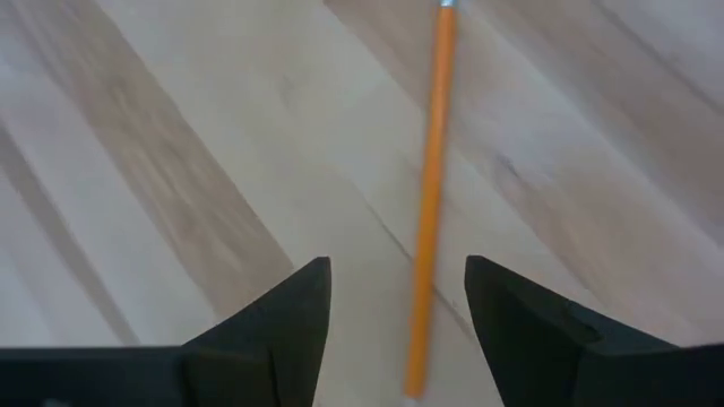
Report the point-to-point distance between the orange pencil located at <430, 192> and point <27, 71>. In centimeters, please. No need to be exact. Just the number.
24
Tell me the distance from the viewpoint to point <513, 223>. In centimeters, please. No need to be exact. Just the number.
15
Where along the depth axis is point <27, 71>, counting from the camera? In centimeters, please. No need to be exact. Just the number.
21
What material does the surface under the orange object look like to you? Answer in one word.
Wood
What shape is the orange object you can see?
It is long, thin and straight, like a rod.
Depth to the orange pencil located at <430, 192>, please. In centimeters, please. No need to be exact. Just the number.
15
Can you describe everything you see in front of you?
I see a thin orange stick, which looks like a pencil, lying on a pale wood-grain surface with diagonal light and darker bands. My two dark gripper fingers reach in from the bottom left and bottom right, with the lower end of the stick between them.
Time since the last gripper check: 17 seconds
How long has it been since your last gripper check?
It has been 17 seconds since my last gripper check.
